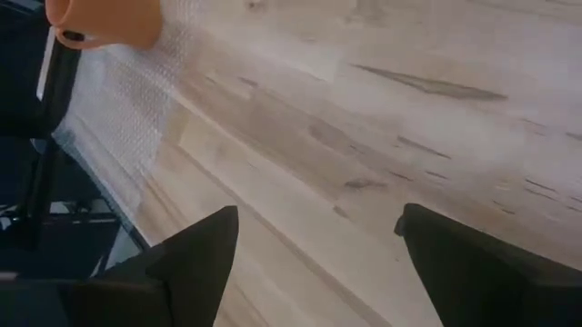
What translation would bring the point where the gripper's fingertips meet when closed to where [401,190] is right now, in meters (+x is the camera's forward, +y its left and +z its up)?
(0.095, -0.066, 0.001)

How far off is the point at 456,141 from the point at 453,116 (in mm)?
16

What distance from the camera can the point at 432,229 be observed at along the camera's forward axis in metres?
0.09

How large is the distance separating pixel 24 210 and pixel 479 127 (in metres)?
0.78

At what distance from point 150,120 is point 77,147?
23.4 cm

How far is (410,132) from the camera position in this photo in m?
0.20

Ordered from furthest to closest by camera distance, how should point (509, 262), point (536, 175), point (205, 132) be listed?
point (205, 132) → point (536, 175) → point (509, 262)

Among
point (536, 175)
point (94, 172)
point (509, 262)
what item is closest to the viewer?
point (509, 262)

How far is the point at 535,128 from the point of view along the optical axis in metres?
0.16

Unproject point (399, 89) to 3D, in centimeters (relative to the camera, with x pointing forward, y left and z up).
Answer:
(20.7, -7.7, 5.3)

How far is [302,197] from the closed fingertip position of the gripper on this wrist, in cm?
14.2

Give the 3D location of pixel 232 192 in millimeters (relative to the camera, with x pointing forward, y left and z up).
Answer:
(298, 59, -27)

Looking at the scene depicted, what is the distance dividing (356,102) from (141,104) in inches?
12.26

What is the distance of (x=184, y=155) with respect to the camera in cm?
34.5

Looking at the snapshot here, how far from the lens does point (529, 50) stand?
0.546ft

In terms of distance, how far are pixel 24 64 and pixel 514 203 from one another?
0.84 m

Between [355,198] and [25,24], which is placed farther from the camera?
[25,24]

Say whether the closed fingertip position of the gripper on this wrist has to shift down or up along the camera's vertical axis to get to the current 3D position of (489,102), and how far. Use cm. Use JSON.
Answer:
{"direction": "up", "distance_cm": 5.7}

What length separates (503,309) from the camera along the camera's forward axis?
0.06 m

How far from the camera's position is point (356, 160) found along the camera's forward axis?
22.4cm

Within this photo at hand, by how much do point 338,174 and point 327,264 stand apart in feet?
0.24

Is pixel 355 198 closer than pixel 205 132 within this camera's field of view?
Yes

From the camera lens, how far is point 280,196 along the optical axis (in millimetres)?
263

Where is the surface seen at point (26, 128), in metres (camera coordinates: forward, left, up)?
(0.534, 0.482, 0.067)

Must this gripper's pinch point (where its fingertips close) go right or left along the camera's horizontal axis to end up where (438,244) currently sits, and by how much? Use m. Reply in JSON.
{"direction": "right", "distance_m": 0.032}

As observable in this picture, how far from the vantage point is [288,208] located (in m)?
0.26

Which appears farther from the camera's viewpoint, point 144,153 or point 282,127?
point 144,153
